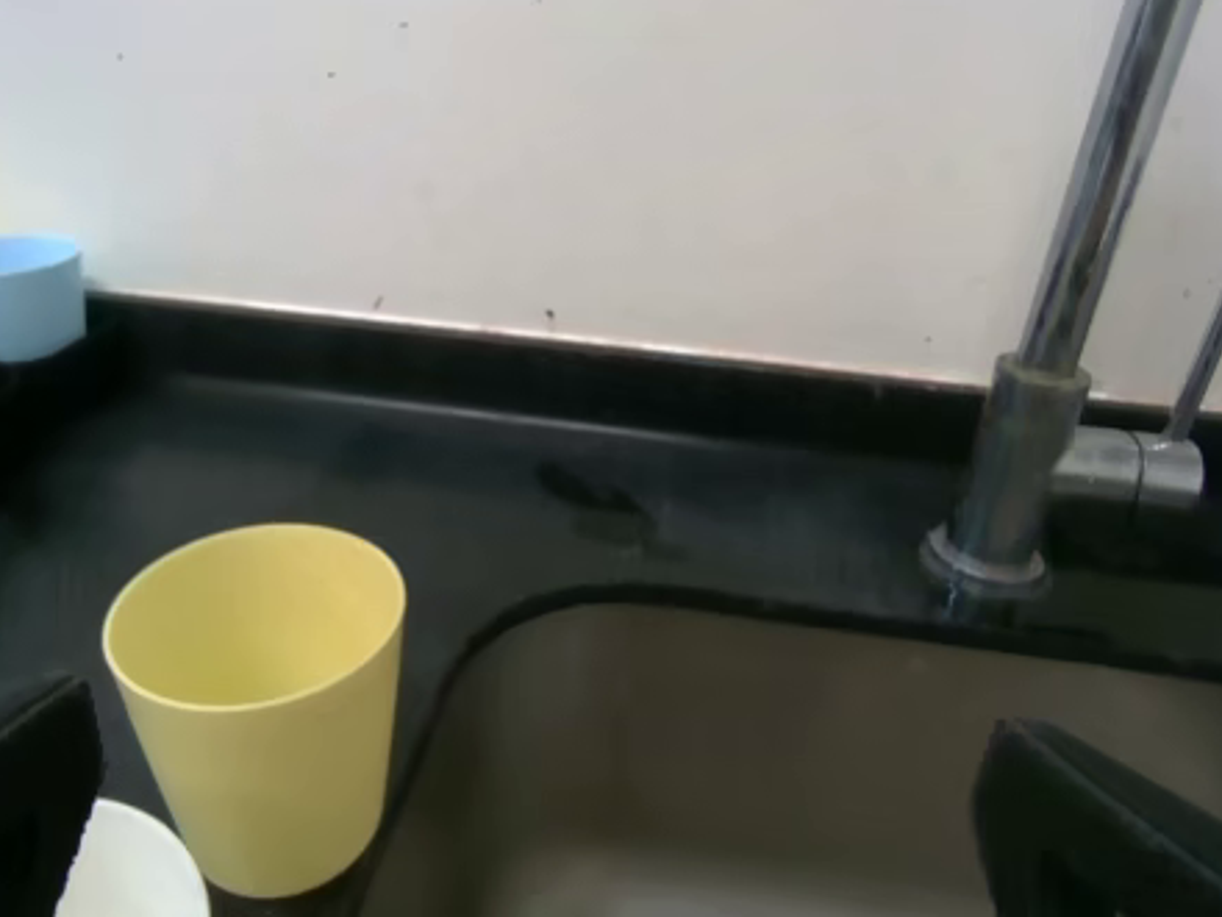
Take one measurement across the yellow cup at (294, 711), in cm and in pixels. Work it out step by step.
Actual size: about 6.6 cm
Edge pixels: (129, 711), (392, 711)
Apparent size = 392 - 129 = 263 px
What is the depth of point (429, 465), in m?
0.467
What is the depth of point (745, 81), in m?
0.440
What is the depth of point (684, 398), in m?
0.494
